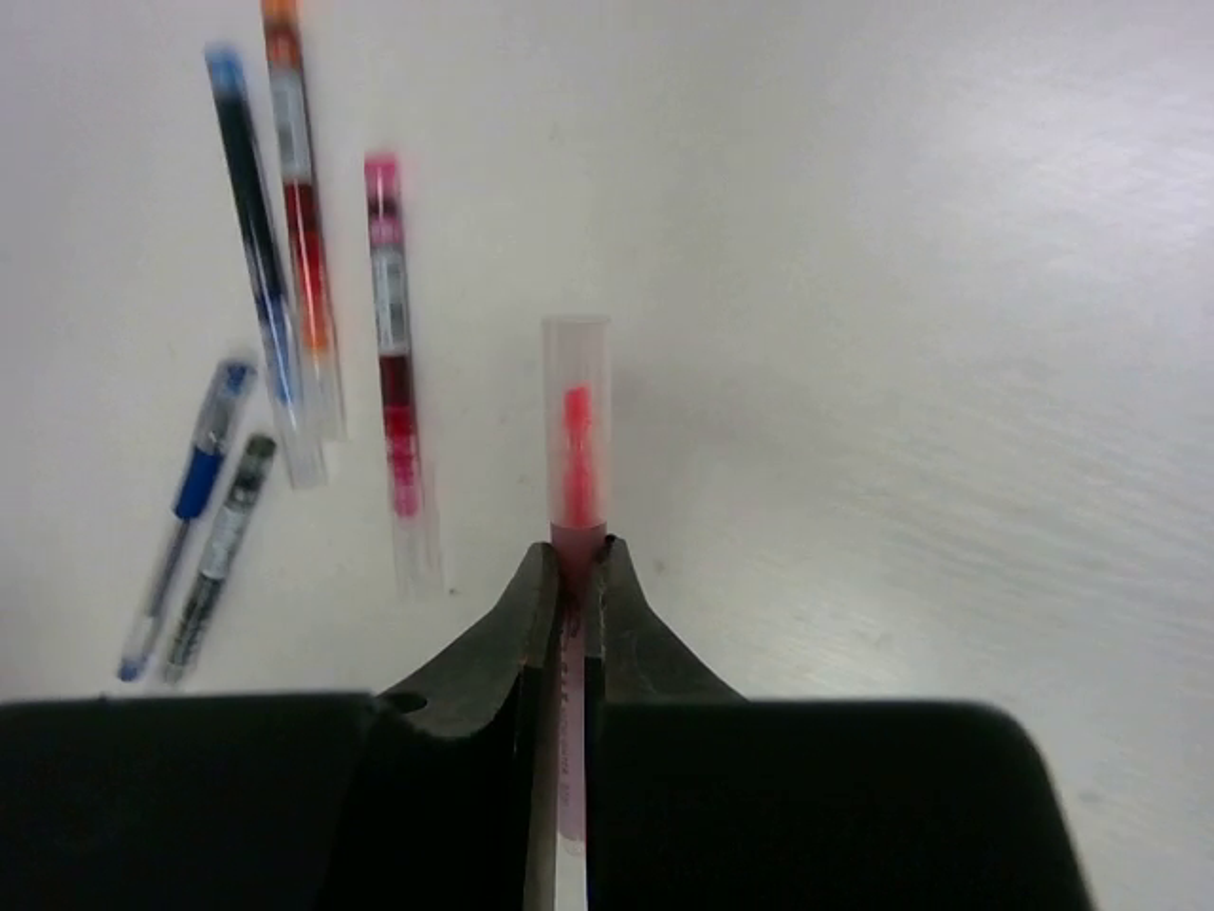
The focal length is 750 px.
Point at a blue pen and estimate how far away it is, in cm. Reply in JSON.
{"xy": [234, 378], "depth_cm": 25.9}
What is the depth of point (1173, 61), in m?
0.169
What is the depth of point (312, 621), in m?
0.271
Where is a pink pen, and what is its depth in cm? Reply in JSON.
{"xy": [575, 340], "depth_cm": 21.7}
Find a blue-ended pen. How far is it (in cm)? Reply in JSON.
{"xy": [296, 427], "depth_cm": 25.6}
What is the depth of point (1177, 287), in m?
0.176
